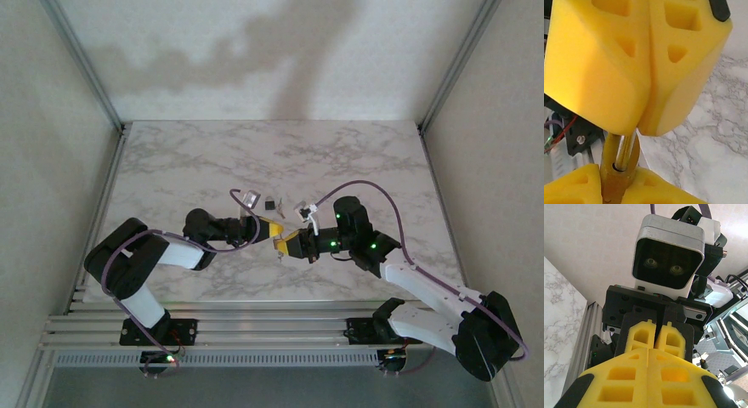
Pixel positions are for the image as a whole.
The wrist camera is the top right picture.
Operator: Give me the depth of the spot at pixel (x=556, y=12).
Robot: 6.5 centimetres
Operator: Estimate how far from the lens the spot at pixel (x=602, y=49) is.
Robot: 5.9 centimetres
Operator: Find the distance between the spot at pixel (x=666, y=71) and the camera.
Robot: 6.1 centimetres
Operator: What's the camera depth reading for the spot at pixel (x=688, y=173)?
Robot: 30.3 centimetres
Operator: closer to camera: the spot at pixel (x=610, y=105) or the spot at pixel (x=726, y=50)?
Robot: The spot at pixel (x=610, y=105)
Operator: The spot at pixel (x=702, y=53) is less than 5 centimetres from camera, true?
Robot: Nope
Operator: Compute the norm of the vector from the spot at pixel (x=702, y=53) to the spot at pixel (x=688, y=173).
Robot: 25.2 centimetres
